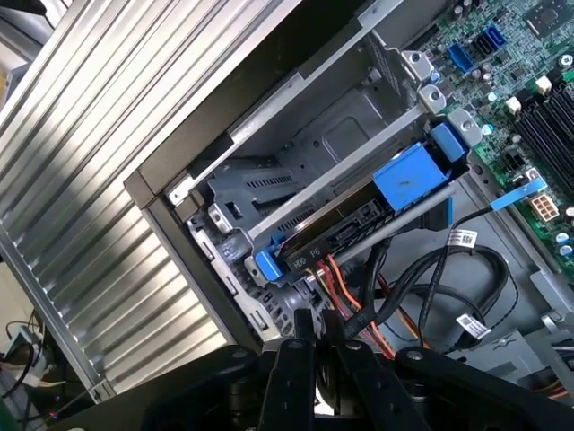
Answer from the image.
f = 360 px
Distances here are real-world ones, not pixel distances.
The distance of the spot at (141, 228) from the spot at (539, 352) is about 0.404 m.
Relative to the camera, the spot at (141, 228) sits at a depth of 0.418 m.
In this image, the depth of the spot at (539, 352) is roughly 0.262 m.
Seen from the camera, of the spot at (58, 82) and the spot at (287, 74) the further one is the spot at (58, 82).
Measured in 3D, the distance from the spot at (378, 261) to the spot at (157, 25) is 0.334 m.
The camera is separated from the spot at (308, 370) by 0.094 m.
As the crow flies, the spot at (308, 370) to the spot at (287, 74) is 0.124 m.
